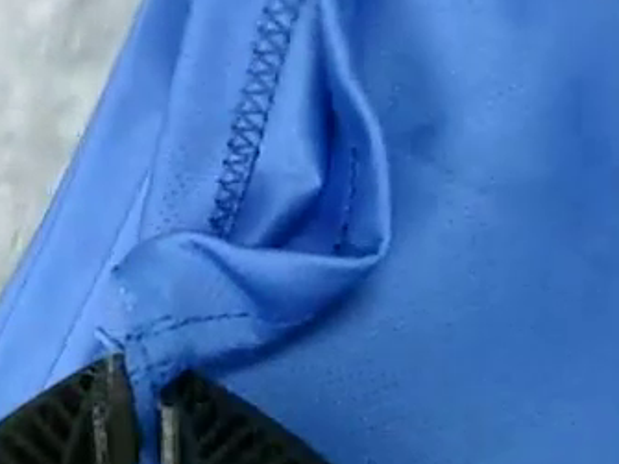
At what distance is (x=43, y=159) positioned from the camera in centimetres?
13.7

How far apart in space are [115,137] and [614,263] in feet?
0.272

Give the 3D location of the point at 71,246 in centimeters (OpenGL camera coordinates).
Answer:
(-4.0, -0.2, -13.7)

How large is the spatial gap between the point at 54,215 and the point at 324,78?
50 millimetres

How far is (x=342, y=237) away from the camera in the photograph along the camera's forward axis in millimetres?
138

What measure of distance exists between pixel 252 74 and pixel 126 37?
0.022m

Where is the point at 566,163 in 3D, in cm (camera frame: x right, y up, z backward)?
(4.0, 1.1, -14.1)

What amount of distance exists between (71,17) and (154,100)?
0.063 feet

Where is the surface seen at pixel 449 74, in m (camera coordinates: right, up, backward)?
(0.021, 0.024, -0.135)

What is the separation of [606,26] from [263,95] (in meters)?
0.053

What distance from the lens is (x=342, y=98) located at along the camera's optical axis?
131 mm

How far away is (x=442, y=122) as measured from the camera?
0.137 metres

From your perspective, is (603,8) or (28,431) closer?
(28,431)

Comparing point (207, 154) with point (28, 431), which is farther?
point (207, 154)

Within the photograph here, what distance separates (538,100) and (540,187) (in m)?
0.014

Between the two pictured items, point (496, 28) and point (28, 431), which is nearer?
point (28, 431)

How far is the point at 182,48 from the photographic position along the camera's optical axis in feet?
0.418

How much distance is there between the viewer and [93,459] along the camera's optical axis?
11.0cm

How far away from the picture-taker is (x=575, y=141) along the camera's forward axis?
14.0 centimetres

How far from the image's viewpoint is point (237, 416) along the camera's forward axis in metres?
0.112

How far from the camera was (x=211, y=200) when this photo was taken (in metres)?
0.130
